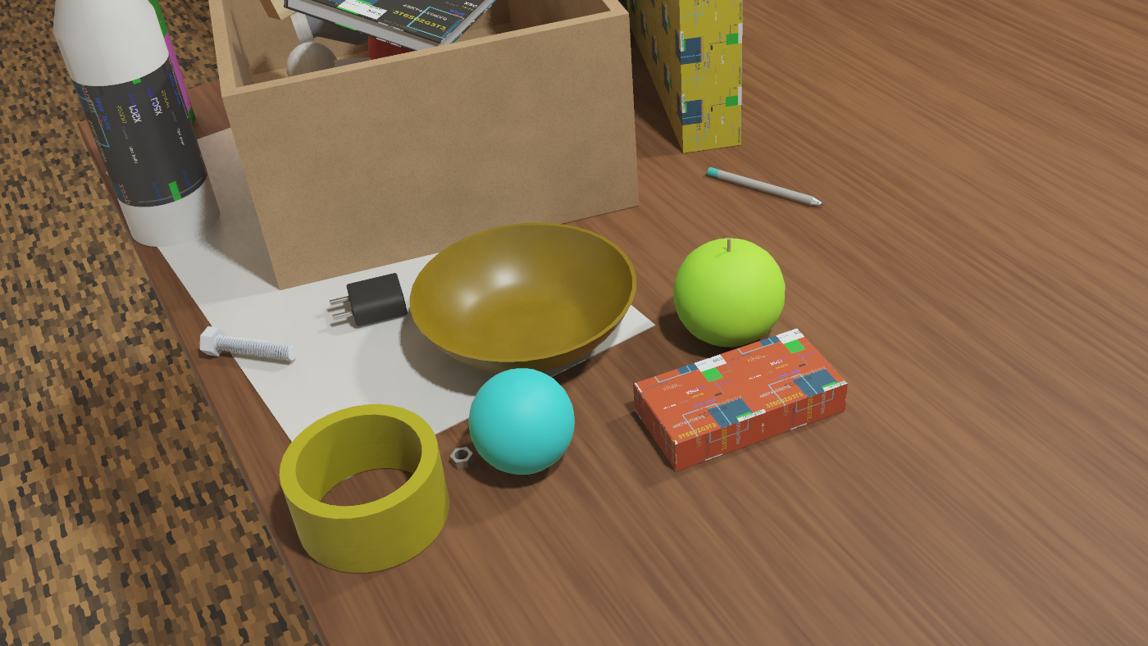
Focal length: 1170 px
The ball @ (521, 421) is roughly sixty-four millimetres across.
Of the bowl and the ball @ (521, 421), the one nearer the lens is the ball.
